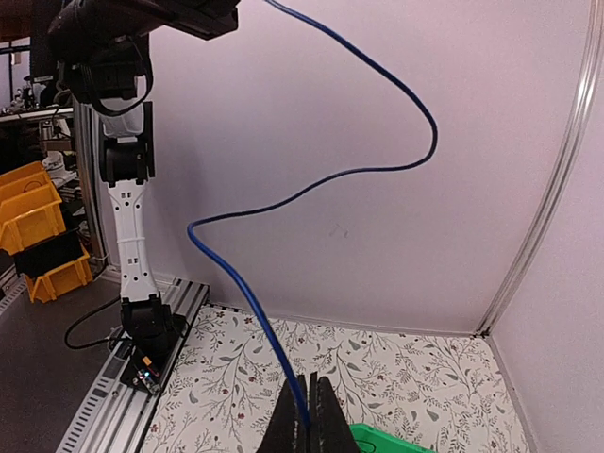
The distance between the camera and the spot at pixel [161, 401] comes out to 46 centimeters.
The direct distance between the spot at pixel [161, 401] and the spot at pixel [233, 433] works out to 14 centimeters.
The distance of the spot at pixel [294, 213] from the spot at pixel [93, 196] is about 47 centimeters.
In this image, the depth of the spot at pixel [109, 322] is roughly 58 centimeters.
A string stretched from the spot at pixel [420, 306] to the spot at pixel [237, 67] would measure 66 centimeters.
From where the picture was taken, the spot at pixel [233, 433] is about 44 centimeters away.
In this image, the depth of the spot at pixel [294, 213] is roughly 65 centimeters.
